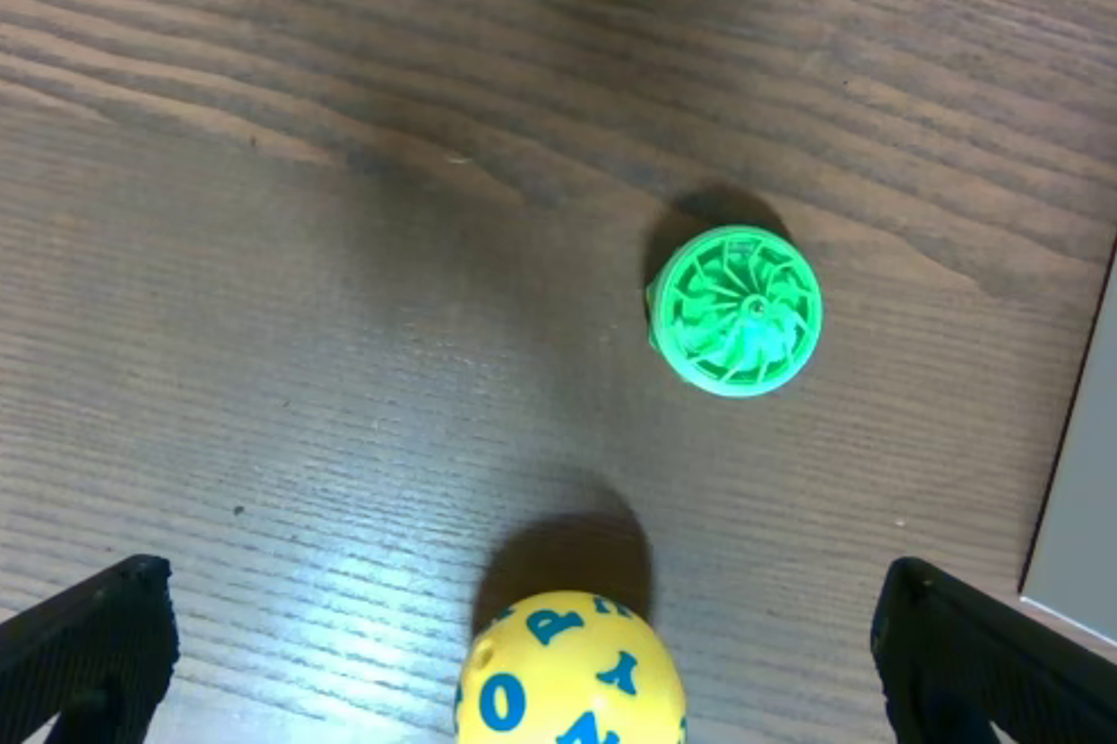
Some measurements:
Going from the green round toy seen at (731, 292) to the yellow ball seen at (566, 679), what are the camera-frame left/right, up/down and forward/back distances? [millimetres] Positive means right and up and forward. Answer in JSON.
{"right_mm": -52, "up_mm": -101, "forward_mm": -33}

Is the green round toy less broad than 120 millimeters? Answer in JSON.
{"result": true}

